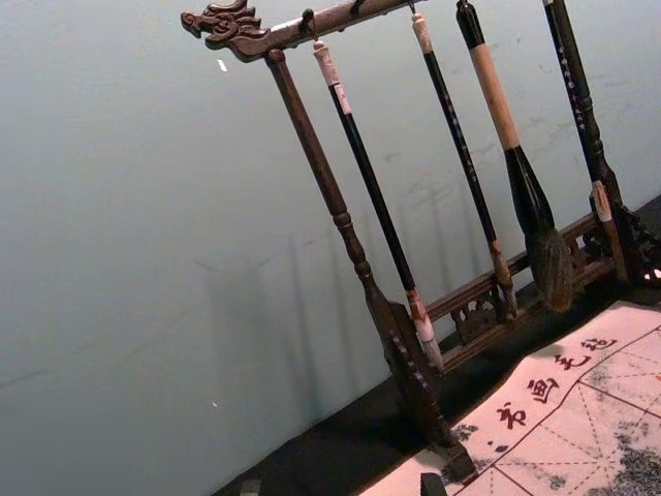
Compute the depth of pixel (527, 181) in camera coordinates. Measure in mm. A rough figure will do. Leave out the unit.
289
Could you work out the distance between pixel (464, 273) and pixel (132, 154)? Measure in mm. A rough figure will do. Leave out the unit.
345
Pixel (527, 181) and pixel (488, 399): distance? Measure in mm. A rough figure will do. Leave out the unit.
163
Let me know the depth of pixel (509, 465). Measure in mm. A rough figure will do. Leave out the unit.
261
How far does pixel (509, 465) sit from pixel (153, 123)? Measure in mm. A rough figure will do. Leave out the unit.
370
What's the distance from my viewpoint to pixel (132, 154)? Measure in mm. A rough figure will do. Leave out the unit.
340
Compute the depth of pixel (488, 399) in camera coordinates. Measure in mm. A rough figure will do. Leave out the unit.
302
